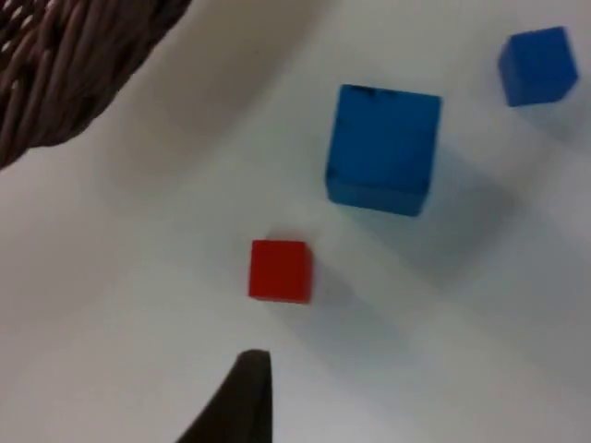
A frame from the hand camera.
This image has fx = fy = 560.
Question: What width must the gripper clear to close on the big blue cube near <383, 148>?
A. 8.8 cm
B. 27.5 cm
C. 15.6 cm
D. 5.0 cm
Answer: D

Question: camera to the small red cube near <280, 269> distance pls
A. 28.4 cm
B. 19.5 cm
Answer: A

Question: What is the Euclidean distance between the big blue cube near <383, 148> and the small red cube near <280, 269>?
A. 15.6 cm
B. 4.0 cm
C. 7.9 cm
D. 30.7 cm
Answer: C

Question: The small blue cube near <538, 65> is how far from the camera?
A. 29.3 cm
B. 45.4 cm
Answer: A

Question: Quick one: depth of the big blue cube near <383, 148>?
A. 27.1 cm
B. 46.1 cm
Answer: A

